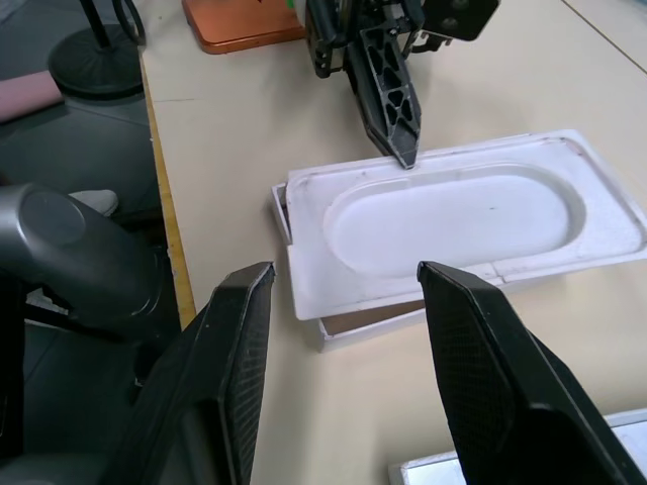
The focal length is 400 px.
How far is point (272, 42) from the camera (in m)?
0.321
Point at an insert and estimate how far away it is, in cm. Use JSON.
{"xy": [455, 217], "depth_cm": 18.9}
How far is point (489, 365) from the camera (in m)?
0.064
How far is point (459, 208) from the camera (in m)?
0.192
